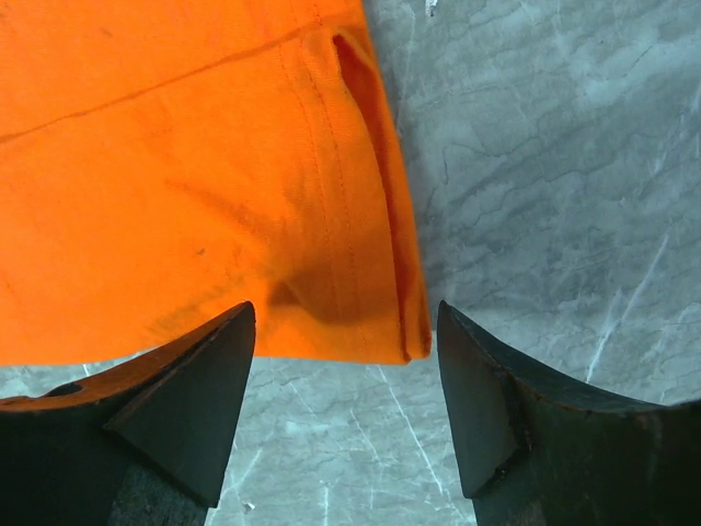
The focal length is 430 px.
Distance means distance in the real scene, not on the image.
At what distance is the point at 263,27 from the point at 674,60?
11.1cm

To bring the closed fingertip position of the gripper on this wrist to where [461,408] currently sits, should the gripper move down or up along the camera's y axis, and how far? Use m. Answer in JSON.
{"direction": "down", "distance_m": 0.020}

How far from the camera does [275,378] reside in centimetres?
19.3

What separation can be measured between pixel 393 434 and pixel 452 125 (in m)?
0.137

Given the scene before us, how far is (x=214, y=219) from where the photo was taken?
158 mm

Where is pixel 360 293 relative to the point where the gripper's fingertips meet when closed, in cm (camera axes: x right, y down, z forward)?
(0.6, -0.7, 0.5)

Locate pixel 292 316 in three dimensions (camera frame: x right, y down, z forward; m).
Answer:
(-0.026, 0.022, 0.169)

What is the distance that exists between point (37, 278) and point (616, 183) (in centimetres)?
23.3

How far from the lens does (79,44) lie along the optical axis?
0.138 meters

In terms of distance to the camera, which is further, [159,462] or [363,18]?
[363,18]

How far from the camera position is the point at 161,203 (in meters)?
0.159

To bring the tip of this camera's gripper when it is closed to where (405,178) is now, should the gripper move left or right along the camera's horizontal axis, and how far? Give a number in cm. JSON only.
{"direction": "right", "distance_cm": 2.0}

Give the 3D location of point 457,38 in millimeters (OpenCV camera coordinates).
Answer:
(27, -61, 118)

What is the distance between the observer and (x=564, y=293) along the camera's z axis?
146 millimetres

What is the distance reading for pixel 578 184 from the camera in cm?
12.9

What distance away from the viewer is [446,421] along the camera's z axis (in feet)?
0.606

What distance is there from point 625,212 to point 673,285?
0.102 feet

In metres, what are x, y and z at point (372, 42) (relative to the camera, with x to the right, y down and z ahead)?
(0.004, -0.062, 0.123)

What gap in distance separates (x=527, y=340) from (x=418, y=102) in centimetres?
9.3

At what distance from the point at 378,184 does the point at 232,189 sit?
2.05 inches

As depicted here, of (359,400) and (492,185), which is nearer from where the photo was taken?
(492,185)

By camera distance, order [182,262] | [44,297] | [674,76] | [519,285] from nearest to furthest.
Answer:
[674,76], [519,285], [182,262], [44,297]

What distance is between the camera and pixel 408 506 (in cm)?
21.7

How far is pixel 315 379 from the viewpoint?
0.619ft

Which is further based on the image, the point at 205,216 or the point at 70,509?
the point at 205,216

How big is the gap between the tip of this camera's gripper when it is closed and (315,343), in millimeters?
28

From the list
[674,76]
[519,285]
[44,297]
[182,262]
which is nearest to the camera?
[674,76]
